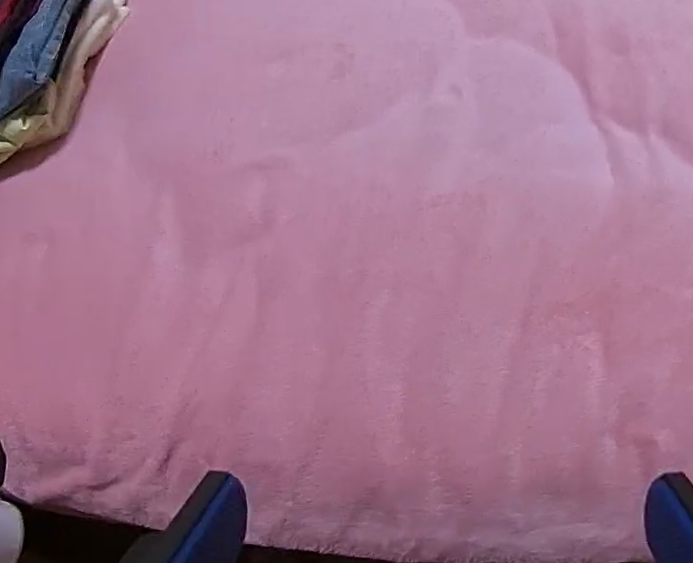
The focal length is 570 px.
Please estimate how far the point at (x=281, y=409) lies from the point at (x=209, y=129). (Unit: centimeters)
~27.6 cm
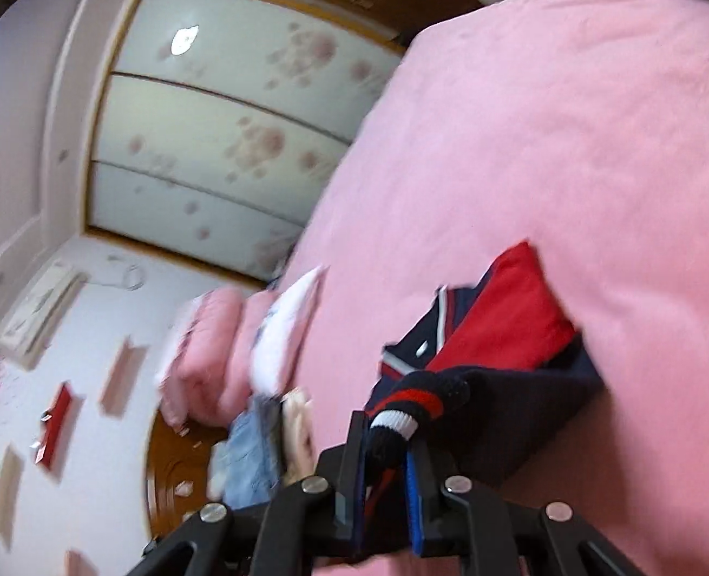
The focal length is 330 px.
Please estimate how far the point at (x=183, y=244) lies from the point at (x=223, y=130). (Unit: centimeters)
~99.7 cm
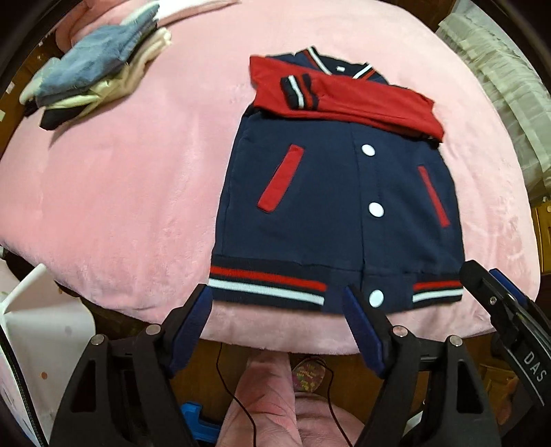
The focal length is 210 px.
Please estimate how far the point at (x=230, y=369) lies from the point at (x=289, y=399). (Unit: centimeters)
~40.6 cm
